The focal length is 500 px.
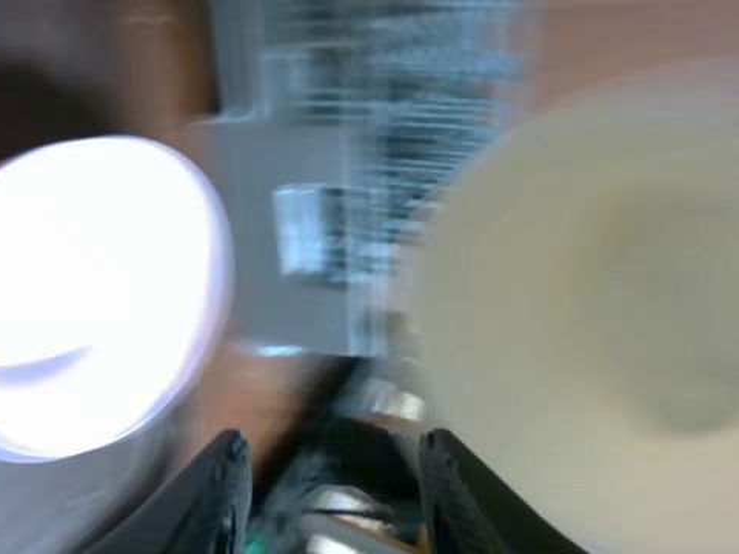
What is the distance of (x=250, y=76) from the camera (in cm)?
25.9

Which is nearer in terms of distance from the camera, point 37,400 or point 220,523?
point 220,523

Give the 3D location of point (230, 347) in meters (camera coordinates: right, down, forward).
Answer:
(-0.096, 0.048, 0.338)

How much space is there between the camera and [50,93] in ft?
0.627

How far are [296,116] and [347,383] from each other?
30.5cm

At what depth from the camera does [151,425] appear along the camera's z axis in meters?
0.277

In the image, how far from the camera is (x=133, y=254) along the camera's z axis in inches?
8.58

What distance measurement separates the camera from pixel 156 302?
0.774 feet

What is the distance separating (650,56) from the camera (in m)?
0.697

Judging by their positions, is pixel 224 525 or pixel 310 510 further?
pixel 310 510

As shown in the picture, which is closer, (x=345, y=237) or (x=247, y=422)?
(x=345, y=237)

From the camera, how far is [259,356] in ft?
1.234

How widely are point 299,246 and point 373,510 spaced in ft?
0.833

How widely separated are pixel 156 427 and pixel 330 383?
0.741ft

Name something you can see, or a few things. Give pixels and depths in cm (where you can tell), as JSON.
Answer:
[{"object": "white bowl", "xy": [65, 293], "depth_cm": 21.1}, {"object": "cup", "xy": [619, 293]}]

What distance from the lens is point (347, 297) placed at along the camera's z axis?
0.300 meters

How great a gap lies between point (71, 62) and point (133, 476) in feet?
0.704

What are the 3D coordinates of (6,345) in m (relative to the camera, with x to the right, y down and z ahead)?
(-0.148, 0.028, 0.192)
